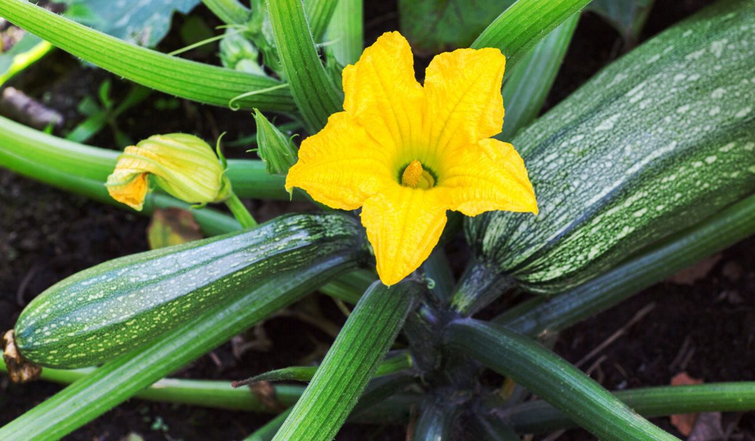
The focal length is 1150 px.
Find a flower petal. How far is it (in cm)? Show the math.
Location: (385, 92)
Edges: (379, 38), (393, 148)
Apparent span = √((393 - 379)² + (148 - 38)²) = 111 px
Actual span ≈ 5.3 cm
Depth = focal length × actual span / apparent span = 1150 × 5.3 / 111 = 54.9 cm
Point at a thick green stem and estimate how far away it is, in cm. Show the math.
Location: (478, 288)
Edges: (452, 307), (502, 273)
Apparent span = √((502 - 452)² + (307 - 273)²) = 60 px
Actual span ≈ 3.6 cm
Depth = focal length × actual span / apparent span = 1150 × 3.6 / 60 = 69.0 cm
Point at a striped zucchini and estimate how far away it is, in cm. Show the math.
Location: (169, 286)
Edges: (18, 341), (356, 223)
Apparent span = √((356 - 18)² + (341 - 223)²) = 358 px
Actual span ≈ 19.1 cm
Depth = focal length × actual span / apparent span = 1150 × 19.1 / 358 = 61.4 cm
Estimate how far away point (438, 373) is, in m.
0.708
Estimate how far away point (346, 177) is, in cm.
54.4
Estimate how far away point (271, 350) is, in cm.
83.6
